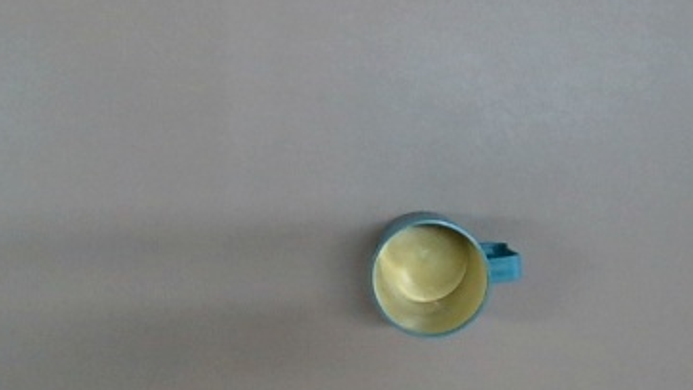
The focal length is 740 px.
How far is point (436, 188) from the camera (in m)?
0.60
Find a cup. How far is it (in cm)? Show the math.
Location: (434, 272)
Endpoints: (416, 334), (463, 227)
Apparent size = sqrt((463 - 416)^2 + (334 - 227)^2) = 117 px
Physical size: about 8.9 cm
Depth = focal length * physical size / apparent size = 740 * 8.9 / 117 = 56.3 cm
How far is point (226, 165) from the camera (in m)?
0.60
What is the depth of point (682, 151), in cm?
59.5
